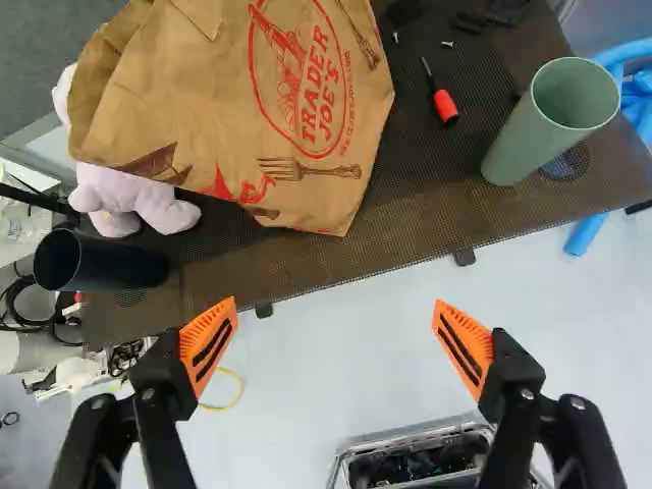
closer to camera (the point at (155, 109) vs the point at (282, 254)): The point at (155, 109).
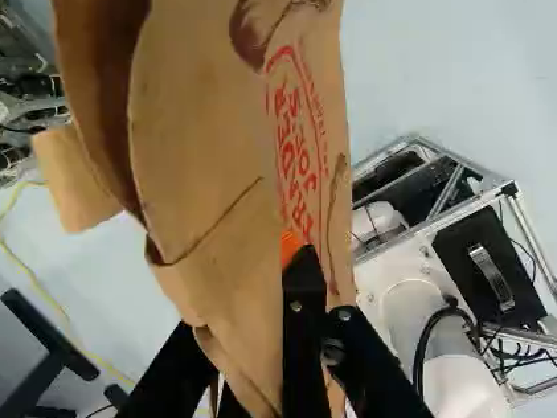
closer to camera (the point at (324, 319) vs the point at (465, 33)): The point at (324, 319).
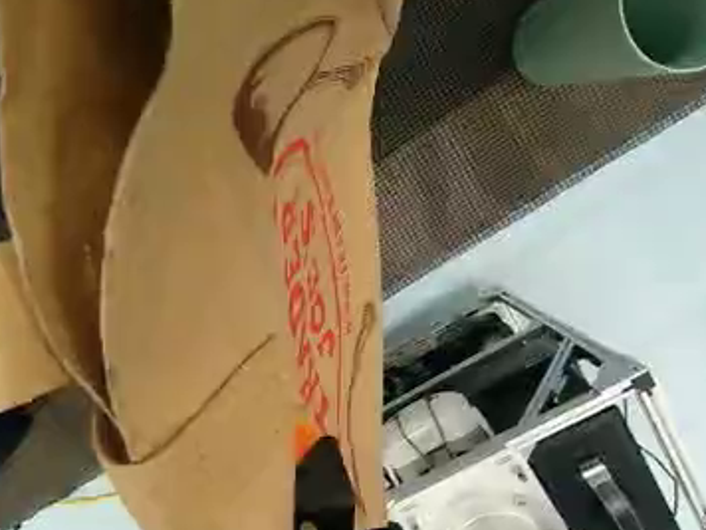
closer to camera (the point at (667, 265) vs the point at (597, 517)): The point at (597, 517).
